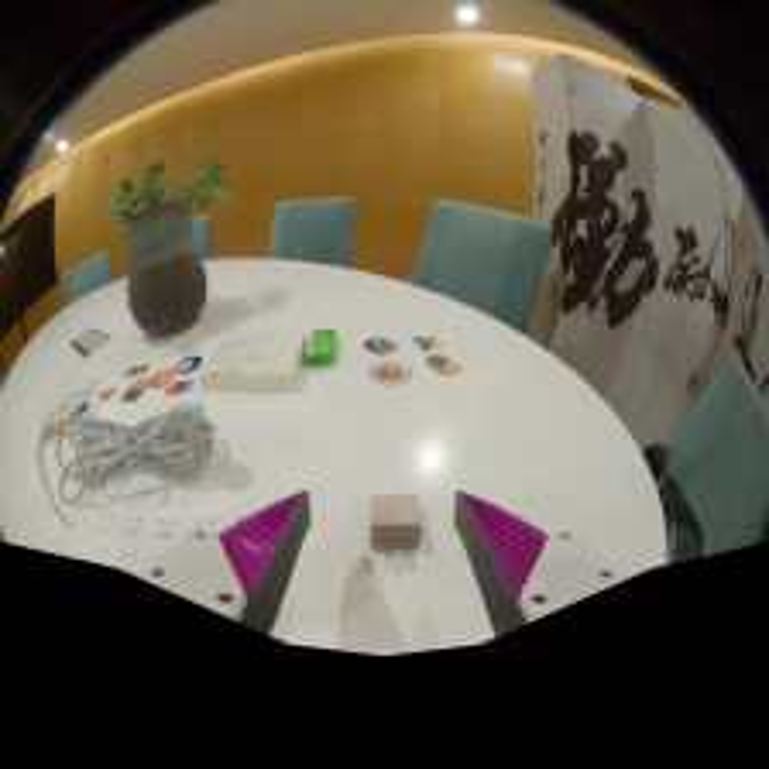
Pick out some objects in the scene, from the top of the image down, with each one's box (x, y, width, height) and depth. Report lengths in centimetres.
teal chair: [412, 199, 141, 134]; 90.6 cm
teal chair: [268, 199, 89, 69]; 125.0 cm
dark ceramic vase: [124, 199, 82, 137]; 43.3 cm
teal chair: [192, 213, 21, 48]; 127.4 cm
green box: [302, 330, 34, 37]; 42.6 cm
white power strip: [199, 333, 103, 58]; 39.1 cm
colorful sticker: [364, 336, 34, 21]; 49.2 cm
colorful sticker: [412, 336, 31, 18]; 49.7 cm
colorful sticker: [426, 354, 37, 24]; 44.9 cm
colorful sticker: [371, 360, 41, 24]; 42.8 cm
colorful sticker: [151, 367, 24, 21]; 39.7 cm
colorful sticker: [124, 378, 24, 24]; 37.1 cm

